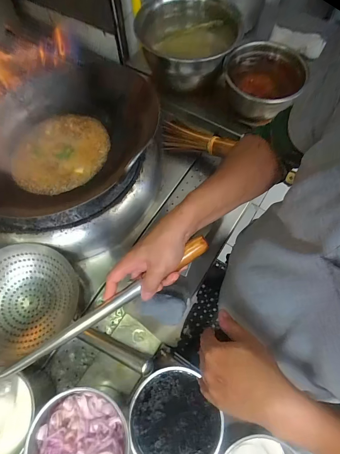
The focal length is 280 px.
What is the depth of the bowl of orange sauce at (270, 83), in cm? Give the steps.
Edges: (261, 40), (261, 125)
Physical size ≈ 21.8 cm
Apparent size = 125 - 40 = 85 px
Distance = focal length * physical size / apparent size = 280 * 21.8 / 85 = 71.8 cm
